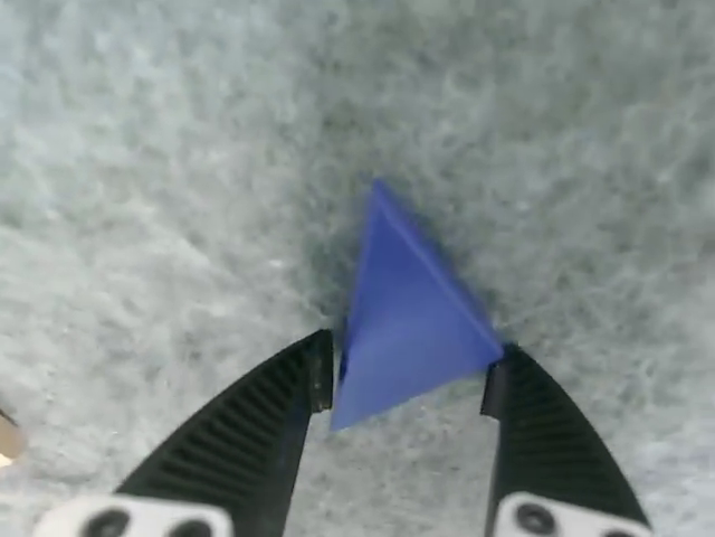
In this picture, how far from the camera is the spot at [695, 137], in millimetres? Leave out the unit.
85

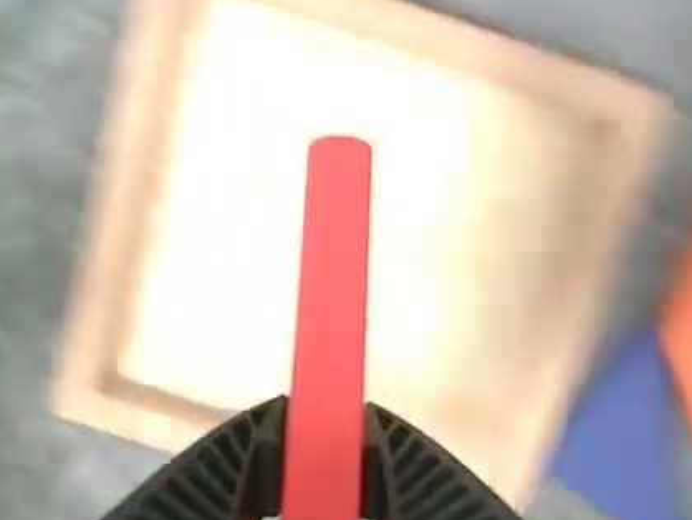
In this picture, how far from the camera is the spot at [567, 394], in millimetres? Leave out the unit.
195

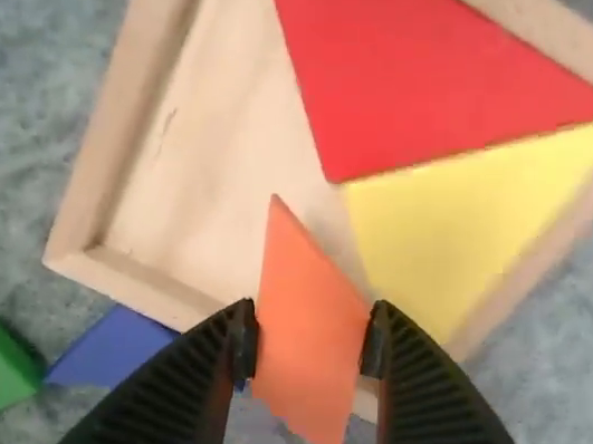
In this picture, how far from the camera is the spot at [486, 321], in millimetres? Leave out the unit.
157

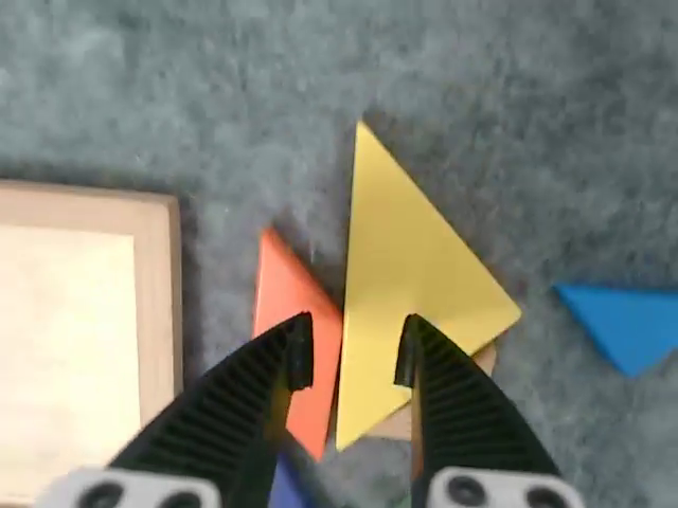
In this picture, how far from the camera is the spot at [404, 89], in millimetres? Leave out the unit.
122

